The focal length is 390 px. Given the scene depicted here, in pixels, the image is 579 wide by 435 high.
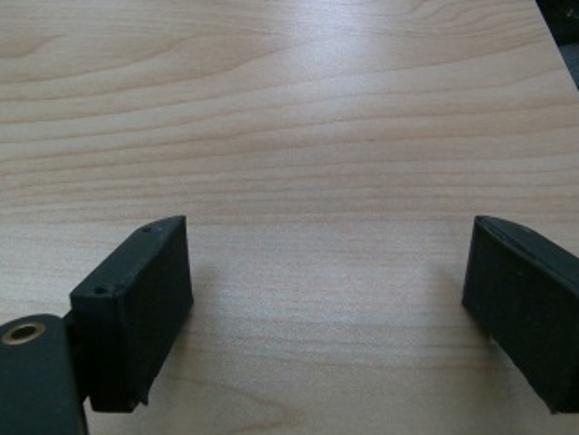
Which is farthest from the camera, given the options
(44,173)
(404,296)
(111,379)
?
(44,173)

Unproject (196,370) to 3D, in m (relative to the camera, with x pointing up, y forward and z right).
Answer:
(-0.037, 0.096, -0.023)

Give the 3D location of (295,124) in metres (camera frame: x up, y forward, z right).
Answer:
(0.032, 0.133, 0.002)

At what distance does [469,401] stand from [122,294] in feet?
0.263

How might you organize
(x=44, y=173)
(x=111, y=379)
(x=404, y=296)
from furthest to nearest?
(x=44, y=173), (x=404, y=296), (x=111, y=379)

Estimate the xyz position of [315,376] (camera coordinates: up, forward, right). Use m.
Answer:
(-0.038, 0.094, 0.006)

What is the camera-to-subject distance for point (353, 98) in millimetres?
138

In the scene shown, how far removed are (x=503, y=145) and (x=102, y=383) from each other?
128 millimetres

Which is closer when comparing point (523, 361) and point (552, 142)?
point (523, 361)

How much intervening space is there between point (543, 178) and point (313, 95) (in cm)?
7.9

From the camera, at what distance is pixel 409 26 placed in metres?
0.157

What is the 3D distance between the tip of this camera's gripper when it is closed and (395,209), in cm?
2.3

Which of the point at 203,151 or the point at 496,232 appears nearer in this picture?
the point at 496,232

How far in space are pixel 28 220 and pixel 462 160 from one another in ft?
0.440

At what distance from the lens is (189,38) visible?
6.14 inches

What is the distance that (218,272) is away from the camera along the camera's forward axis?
0.108 m

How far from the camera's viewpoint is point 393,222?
4.49 inches

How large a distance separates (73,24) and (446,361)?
184 mm

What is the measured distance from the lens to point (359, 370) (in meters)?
0.095

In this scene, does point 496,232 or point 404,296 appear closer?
point 496,232

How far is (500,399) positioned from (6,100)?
7.09 inches

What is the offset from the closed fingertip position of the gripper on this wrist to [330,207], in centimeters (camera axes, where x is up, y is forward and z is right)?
(0.9, 0.5, 0.1)

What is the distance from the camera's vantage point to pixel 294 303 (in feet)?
0.339

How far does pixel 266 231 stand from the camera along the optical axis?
0.114 metres

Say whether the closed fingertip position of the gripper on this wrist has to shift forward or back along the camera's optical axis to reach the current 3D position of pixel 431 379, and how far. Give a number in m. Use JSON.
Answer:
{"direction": "back", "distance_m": 0.019}

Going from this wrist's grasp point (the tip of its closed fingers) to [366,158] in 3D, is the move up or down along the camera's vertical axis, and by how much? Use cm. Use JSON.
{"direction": "up", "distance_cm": 2.5}

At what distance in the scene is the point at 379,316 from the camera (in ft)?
0.331
